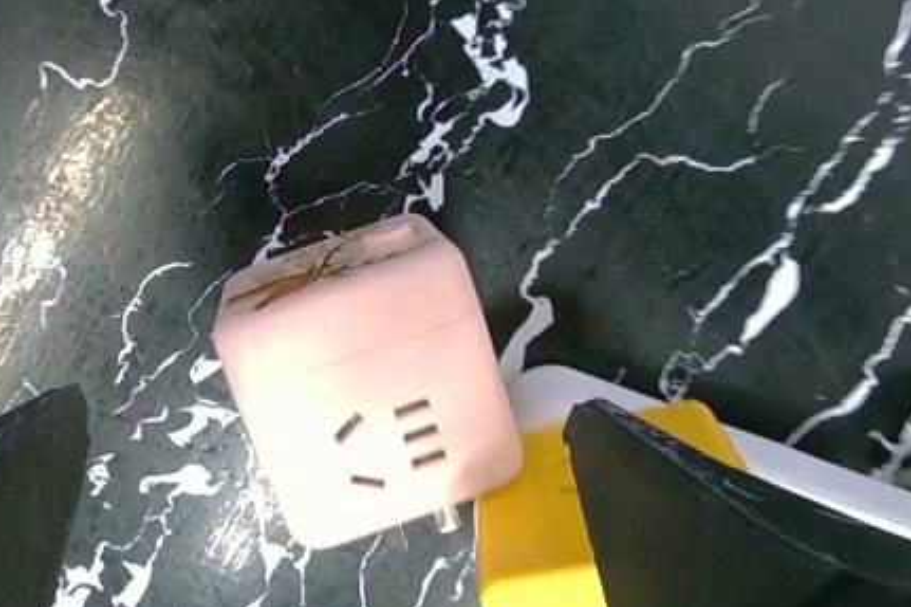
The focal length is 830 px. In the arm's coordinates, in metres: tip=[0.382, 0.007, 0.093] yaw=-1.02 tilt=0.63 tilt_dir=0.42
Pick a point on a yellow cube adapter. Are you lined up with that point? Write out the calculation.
Yellow cube adapter: at (544, 605)
Spot straight below the gripper: (322, 368)
Error right in the picture ≈ 0.041 m
Error up in the picture ≈ -0.038 m
Picture right, in the arm's axes = (cos(yaw), sin(yaw)) = (cos(-1.02), sin(-1.02)) = (0.523, -0.852)
Picture up, in the arm's axes = (-sin(yaw), cos(yaw)) = (0.852, 0.523)
Move = error right × picture right + error up × picture up = 0.041 × (0.523, -0.852) + (-0.038) × (0.852, 0.523) = (-0.011, -0.055) m
Goal = tip + move = (0.382, 0.007) + (-0.011, -0.055) = (0.371, -0.048) m
Distance to move = √((-0.011)² + (-0.055)²) = 0.056 m
Lined up (within 0.02 m)? 0.056 ≥ 0.02, so no
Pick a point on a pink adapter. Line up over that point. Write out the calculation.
Pink adapter: at (351, 341)
Spot straight below the gripper: (322, 368)
Error right in the picture ≈ 0.006 m
Error up in the picture ≈ 0.007 m
Picture right, in the arm's axes = (cos(yaw), sin(yaw)) = (cos(-1.02), sin(-1.02)) = (0.523, -0.852)
Picture up, in the arm's axes = (-sin(yaw), cos(yaw)) = (0.852, 0.523)
Move = error right × picture right + error up × picture up = 0.006 × (0.523, -0.852) + 0.007 × (0.852, 0.523) = (0.009, -0.001) m
Goal = tip + move = (0.382, 0.007) + (0.009, -0.001) = (0.391, 0.006) m
Distance to move = √(0.009² + (-0.001)²) = 0.009 m
Already lined up (within 0.02 m)? 0.009 < 0.02, so yes
